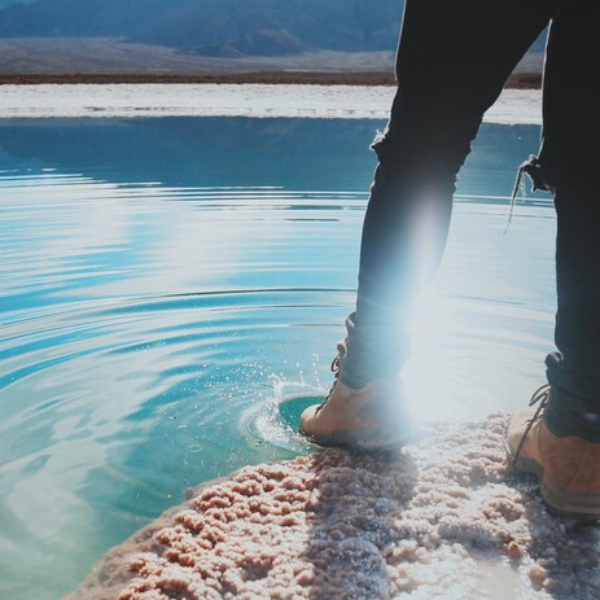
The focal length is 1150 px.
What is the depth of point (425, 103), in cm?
214.1
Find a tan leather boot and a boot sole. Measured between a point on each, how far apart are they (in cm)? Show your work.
Tan leather boot: at (561, 467), depth: about 221.2 cm
Boot sole: at (364, 442), depth: about 245.9 cm
Offset in the image plane: about 34.6 cm
Depth offset = 245.9 - 221.2 = 24.7 cm
Straight-line distance = sqrt(offset in the image plane^2 + depth offset^2) = sqrt(34.6^2 + 24.7^2) = 42.5 cm
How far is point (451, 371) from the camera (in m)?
3.043
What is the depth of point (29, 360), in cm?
305.2
